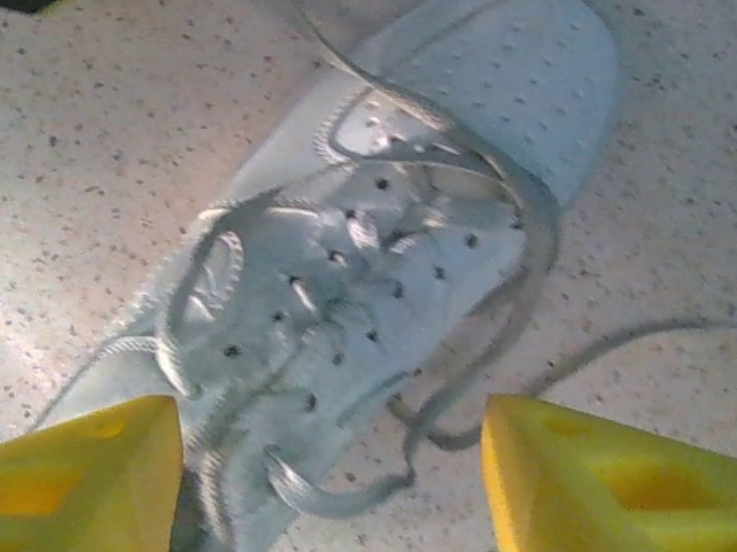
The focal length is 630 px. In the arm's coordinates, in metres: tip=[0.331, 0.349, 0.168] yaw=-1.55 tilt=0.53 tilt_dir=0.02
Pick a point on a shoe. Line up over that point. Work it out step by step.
Shoe: pixel (415, 205)
Spot straight below the gripper: (329, 350)
Offset right in the image ≈ 0.024 m
Offset up in the image ≈ 0.037 m
Image right, in the arm's axes = (cos(yaw), sin(yaw)) = (cos(-1.55), sin(-1.55)) = (0.021, -1.000)
Image up, in the arm's axes = (-sin(yaw), cos(yaw)) = (1.000, 0.021)
Move = offset right × image right + offset up × image up = 0.024 × (0.021, -1.000) + 0.037 × (1.000, 0.021) = (0.038, -0.023) m
Goal = tip + move = (0.331, 0.349) + (0.038, -0.023) = (0.369, 0.326) m
Length of the move = √(0.038² + (-0.023)²) = 0.044 m
Lined up before the move (within 0.02 m)? 0.044 ≥ 0.02, so no
